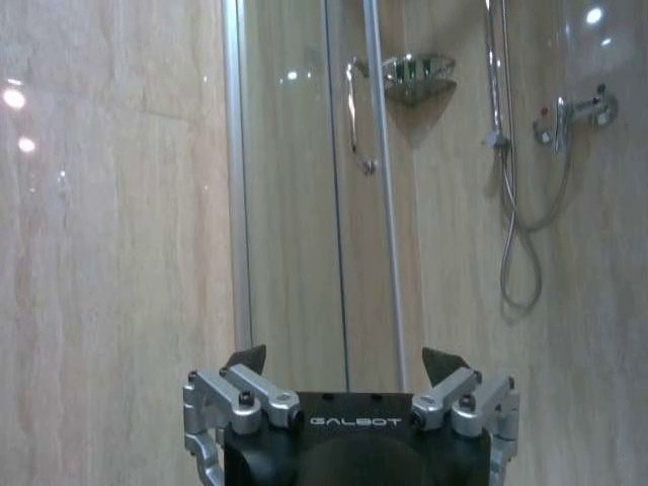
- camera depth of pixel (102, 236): 70.6 centimeters.
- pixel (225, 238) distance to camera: 87.8 centimeters.
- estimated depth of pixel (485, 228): 122.0 centimeters.
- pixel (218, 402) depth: 14.5 centimeters.
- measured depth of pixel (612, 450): 94.7 centimeters.
